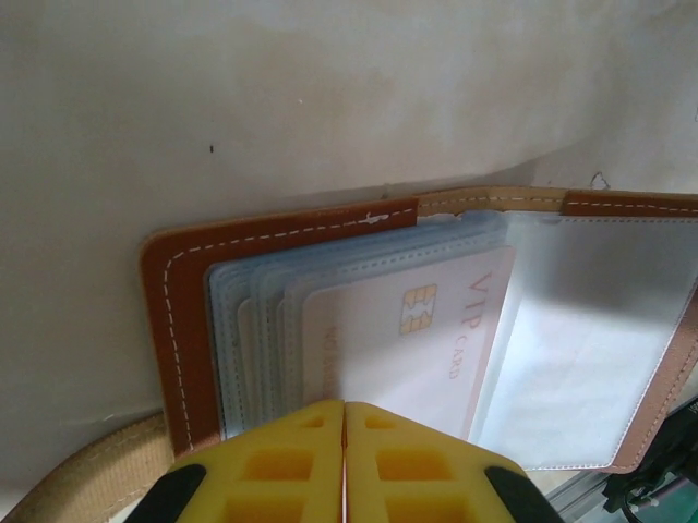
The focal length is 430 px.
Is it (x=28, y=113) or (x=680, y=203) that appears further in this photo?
(x=680, y=203)

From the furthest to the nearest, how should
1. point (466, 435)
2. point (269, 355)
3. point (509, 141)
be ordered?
point (466, 435), point (509, 141), point (269, 355)

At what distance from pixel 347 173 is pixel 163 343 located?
0.048 m

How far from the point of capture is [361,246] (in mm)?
87

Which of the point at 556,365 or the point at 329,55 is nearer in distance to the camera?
the point at 329,55

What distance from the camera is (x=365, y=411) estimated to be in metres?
0.083

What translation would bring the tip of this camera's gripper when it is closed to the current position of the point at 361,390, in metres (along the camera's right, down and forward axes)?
(0.004, -0.006, 0.001)

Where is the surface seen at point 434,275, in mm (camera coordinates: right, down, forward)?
(20, 2, 92)

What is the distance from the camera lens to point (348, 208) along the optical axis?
87 mm

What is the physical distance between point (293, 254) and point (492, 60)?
0.196ft

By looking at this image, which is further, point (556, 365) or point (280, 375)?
point (556, 365)

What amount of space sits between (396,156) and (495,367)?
0.239 ft

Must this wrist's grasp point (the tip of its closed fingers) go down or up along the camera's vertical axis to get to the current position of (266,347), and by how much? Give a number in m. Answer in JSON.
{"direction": "up", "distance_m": 0.019}

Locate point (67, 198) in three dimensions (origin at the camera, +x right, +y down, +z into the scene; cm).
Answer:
(-4.1, -1.0, 6.4)

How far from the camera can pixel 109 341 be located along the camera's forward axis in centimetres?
7.7

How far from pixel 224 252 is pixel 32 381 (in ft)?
0.130

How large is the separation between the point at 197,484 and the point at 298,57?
2.66 inches

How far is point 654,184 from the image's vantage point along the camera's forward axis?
0.493ft

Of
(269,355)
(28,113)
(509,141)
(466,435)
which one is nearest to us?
(28,113)

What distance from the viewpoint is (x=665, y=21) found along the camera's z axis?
11.4 cm

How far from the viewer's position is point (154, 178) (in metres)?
0.069

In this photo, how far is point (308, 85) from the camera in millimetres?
74

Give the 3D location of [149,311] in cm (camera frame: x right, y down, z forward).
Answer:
(-3.3, 0.8, 7.4)

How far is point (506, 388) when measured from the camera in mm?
133

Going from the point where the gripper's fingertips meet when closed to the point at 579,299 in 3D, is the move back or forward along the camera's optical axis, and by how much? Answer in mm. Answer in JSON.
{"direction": "forward", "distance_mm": 26}

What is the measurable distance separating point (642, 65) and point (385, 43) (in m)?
0.086

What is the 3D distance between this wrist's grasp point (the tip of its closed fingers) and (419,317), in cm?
2.8
